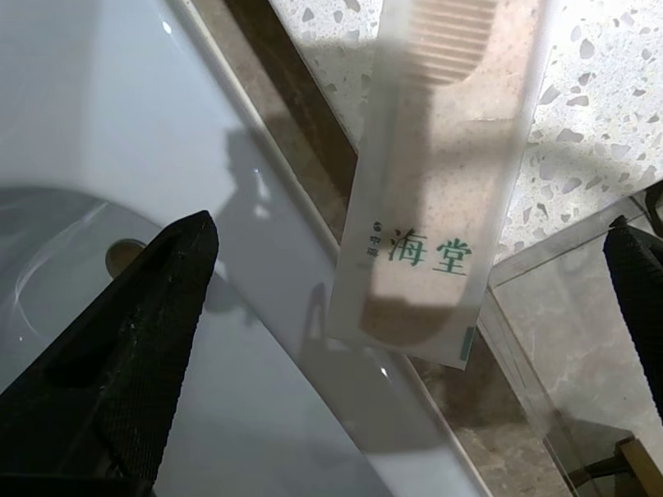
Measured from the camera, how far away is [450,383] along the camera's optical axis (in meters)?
0.425

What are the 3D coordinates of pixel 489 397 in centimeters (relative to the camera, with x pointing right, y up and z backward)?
(13.1, -12.2, -42.6)

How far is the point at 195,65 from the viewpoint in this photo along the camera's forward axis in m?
0.352

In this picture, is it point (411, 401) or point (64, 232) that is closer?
point (411, 401)

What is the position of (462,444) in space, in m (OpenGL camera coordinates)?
(0.111, -0.166, -0.439)

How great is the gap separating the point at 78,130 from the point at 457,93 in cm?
32.1

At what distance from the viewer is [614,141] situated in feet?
0.391

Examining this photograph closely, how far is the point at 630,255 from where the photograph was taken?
4.27 inches

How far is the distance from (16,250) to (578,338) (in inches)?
39.47

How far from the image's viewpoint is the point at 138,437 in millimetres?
86

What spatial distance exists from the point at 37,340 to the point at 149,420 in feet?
2.900

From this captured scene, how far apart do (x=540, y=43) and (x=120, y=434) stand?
0.362 ft

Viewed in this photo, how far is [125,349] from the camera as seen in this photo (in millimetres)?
83

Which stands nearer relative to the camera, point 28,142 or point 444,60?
point 444,60

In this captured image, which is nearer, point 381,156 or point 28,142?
point 381,156

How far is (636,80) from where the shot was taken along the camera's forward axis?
0.115 m

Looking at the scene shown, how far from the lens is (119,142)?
1.214ft

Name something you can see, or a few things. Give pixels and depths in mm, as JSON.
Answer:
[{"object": "wrapped comb", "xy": [437, 165], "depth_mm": 125}]
